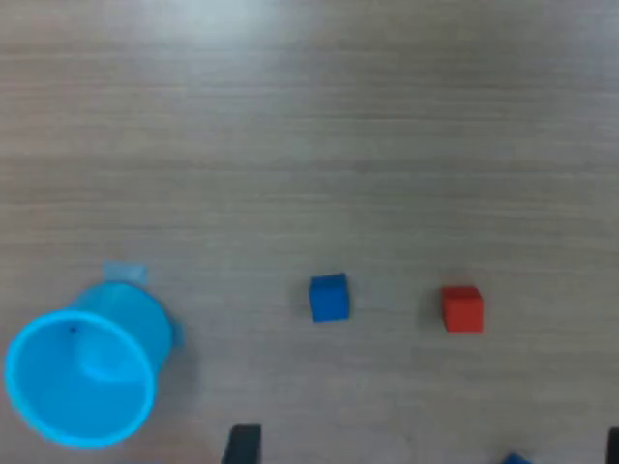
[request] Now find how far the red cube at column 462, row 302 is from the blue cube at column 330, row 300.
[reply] 9.3 centimetres
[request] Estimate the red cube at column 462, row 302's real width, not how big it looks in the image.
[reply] 2.8 centimetres
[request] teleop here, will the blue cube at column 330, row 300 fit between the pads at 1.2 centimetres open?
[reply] no
